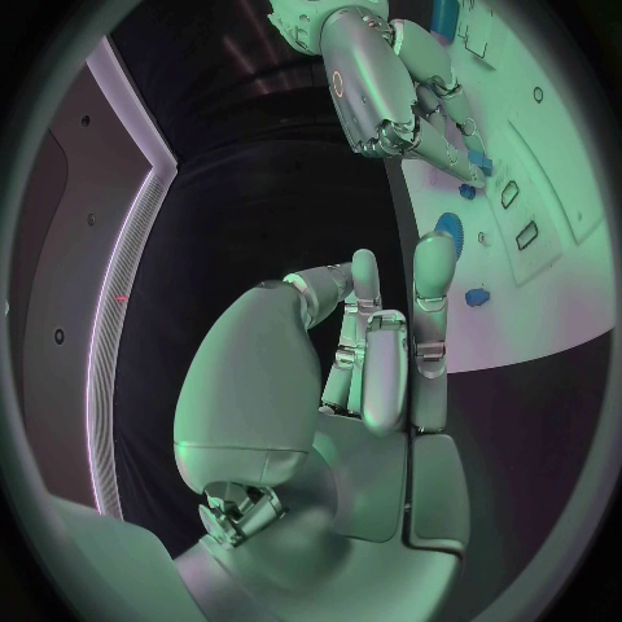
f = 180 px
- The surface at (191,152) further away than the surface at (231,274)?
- yes
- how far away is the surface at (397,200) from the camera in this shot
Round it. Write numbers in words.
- forty-two centimetres
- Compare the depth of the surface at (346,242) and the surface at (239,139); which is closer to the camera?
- the surface at (346,242)
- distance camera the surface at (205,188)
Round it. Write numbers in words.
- ninety-three centimetres
